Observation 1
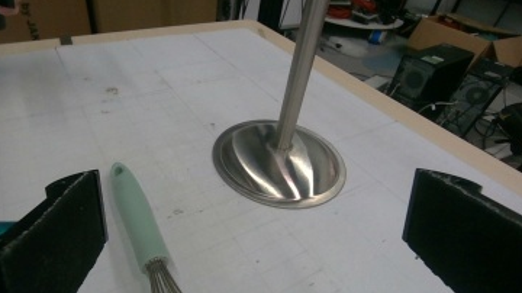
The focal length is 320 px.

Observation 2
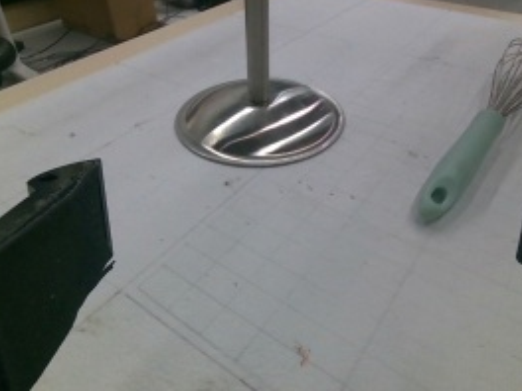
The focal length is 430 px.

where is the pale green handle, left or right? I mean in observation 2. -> right
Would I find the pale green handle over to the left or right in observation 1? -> left
